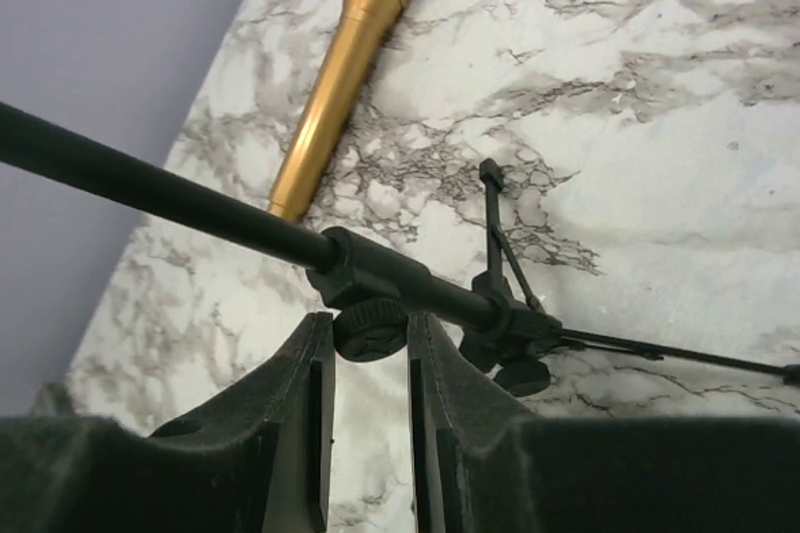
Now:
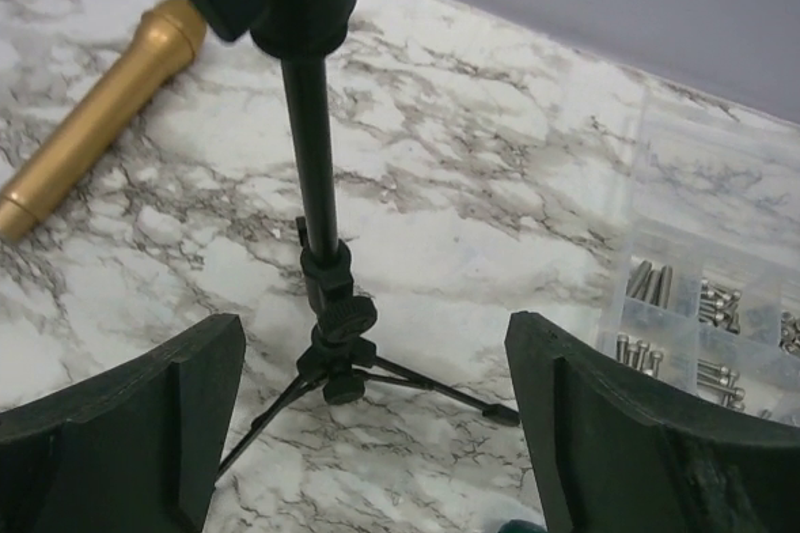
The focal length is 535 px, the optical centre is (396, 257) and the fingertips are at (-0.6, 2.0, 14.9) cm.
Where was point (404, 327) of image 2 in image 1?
[637, 297]
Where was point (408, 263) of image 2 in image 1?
[649, 198]
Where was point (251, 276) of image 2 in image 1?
[459, 242]
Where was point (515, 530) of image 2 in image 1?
out of view
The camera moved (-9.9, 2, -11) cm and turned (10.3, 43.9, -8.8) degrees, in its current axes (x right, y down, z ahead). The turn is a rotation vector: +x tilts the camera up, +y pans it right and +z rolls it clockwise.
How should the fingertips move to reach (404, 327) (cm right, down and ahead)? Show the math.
Same point in image 1: (637, 297)
Lens distortion: small
Corrected for the turn = (637, 297) rotated by (-10.3, -43.9, 8.8) degrees = (189, 402)
Disparity in x = 189 − 404 = -215 px
Pixels from centre = 189 − 396 = -207 px
Depth = (focal length × move right − pixels from centre × move ahead) ÷ disparity = (535 × (-9.9) − (-207) × (-11)) ÷ (-215) = (-5296.5 − 2277) ÷ (-215) = -7573.5 ÷ (-215) = 35.2 cm
Right of the camera = (x − centre x) × depth ÷ focal length = (404 − 396) × 35.2 ÷ 535 = 0.5 cm
Down from the camera = (y − centre y) × depth ÷ focal length = (327 − 257) × 35.2 ÷ 535 = 4.6 cm
From the fingertips = (right, down, depth) − fingertips = (0.5, 4.6, 35.2) − (-0.6, 2.0, 14.9) = (1.1, 2.6, 20.3) cm
Between the fingers? no
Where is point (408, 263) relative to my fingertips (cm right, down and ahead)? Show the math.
Same point in image 1: (649, 198)
Lens distortion: small
Corrected for the turn = (649, 198) rotated by (-10.3, -43.9, 8.8) degrees = (215, 305)
Disparity in x = 215 − 408 = -193 px
Pixels from centre = 215 − 396 = -181 px
Depth = (focal length × move right − pixels from centre × move ahead) ÷ disparity = (535 × (-9.9) − (-181) × (-11)) ÷ (-193) = (-5296.5 − 1991) ÷ (-193) = -7287.5 ÷ (-193) = 37.8 cm
Right of the camera = (x − centre x) × depth ÷ focal length = (408 − 396) × 37.8 ÷ 535 = 0.8 cm
Down from the camera = (y − centre y) × depth ÷ focal length = (263 − 257) × 37.8 ÷ 535 = 0.4 cm
From the fingertips = (right, down, depth) − fingertips = (0.8, 0.4, 37.8) − (-0.6, 2.0, 14.9) = (1.4, -1.6, 22.9) cm
Between the fingers? no
